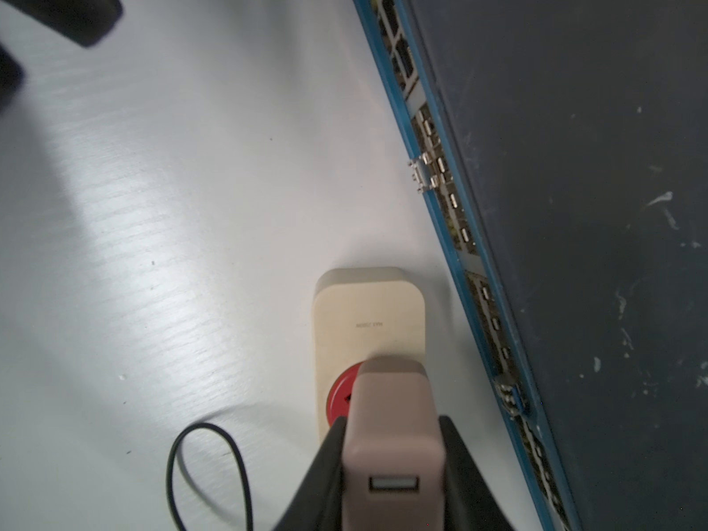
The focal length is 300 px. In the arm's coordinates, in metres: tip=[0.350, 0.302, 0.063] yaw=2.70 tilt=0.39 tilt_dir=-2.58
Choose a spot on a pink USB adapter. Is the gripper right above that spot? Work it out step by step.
Pink USB adapter: pixel (395, 413)
Where the gripper would land: (393, 431)
Offset right in the image ≈ -0.002 m
Offset up in the image ≈ 0.014 m
Image right, in the arm's axes = (cos(yaw), sin(yaw)) = (cos(2.70), sin(2.70)) = (-0.904, 0.427)
Image up, in the arm's axes = (-sin(yaw), cos(yaw)) = (-0.427, -0.904)
Move = offset right * image right + offset up * image up = -0.002 * (-0.904, 0.427) + 0.014 * (-0.427, -0.904) = (-0.004, -0.014) m
New position = tip + move = (0.350, 0.302) + (-0.004, -0.014) = (0.346, 0.288) m
Length of the move = sqrt((-0.004)^2 + (-0.014)^2) = 0.015 m
Lined up (within 0.02 m)? 0.015 < 0.02, so yes
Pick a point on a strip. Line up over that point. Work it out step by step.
Strip: pixel (366, 311)
Where the gripper would land: (393, 431)
Offset right in the image ≈ -0.005 m
Offset up in the image ≈ 0.030 m
Image right, in the arm's axes = (cos(yaw), sin(yaw)) = (cos(2.70), sin(2.70)) = (-0.904, 0.427)
Image up, in the arm's axes = (-sin(yaw), cos(yaw)) = (-0.427, -0.904)
Move = offset right * image right + offset up * image up = -0.005 * (-0.904, 0.427) + 0.030 * (-0.427, -0.904) = (-0.008, -0.029) m
New position = tip + move = (0.350, 0.302) + (-0.008, -0.029) = (0.342, 0.273) m
Length of the move = sqrt((-0.008)^2 + (-0.029)^2) = 0.030 m
Lined up before moving (within 0.02 m)? 0.030 >= 0.02, so no
